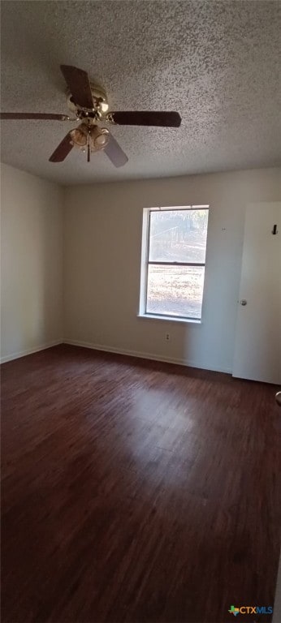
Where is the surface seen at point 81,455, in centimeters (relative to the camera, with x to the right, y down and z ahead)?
(-43, 105, 205)

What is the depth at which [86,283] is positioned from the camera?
4.69m

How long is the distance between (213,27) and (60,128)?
1.56 metres

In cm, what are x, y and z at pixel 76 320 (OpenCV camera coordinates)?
(-110, 16, 486)

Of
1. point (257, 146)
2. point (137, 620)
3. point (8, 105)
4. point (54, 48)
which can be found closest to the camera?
point (137, 620)

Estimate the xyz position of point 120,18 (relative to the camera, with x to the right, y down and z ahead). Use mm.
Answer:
(-99, -1464, 1403)

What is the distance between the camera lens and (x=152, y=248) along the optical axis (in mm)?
4258

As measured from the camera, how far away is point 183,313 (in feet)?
13.6

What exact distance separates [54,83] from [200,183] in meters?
2.30

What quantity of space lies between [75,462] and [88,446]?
0.62 ft

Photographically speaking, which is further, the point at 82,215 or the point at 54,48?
the point at 82,215

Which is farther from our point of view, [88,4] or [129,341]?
[129,341]

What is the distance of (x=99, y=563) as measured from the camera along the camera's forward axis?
1314 mm

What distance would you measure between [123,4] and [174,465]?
2644 millimetres

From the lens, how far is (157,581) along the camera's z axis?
4.10 ft

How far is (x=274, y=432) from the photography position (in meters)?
2.45

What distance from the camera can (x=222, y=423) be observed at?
2559 mm

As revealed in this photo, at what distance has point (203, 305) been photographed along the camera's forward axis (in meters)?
3.89

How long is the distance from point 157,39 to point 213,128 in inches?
43.6

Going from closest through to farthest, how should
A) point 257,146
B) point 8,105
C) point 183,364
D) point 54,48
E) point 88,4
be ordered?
point 88,4
point 54,48
point 8,105
point 257,146
point 183,364

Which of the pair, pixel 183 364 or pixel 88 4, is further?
pixel 183 364

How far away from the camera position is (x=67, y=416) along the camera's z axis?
258 cm

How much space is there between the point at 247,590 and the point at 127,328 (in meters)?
3.39
